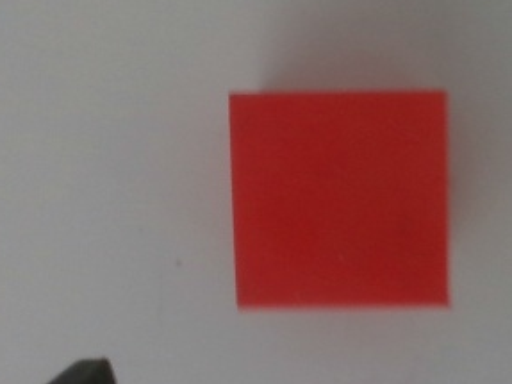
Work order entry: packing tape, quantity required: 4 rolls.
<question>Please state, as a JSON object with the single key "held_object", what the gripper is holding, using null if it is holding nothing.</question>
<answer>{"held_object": null}</answer>
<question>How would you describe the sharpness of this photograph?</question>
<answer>The photograph is somewhat blurry, with soft edges and little fine detail.</answer>
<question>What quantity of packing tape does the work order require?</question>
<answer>The work order requires 4 rolls of packing tape.</answer>
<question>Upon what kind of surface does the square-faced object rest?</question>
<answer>The red square-faced object rests on a plain, pale grey or white surface.</answer>
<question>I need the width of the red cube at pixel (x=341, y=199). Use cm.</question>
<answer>4.8cm.</answer>
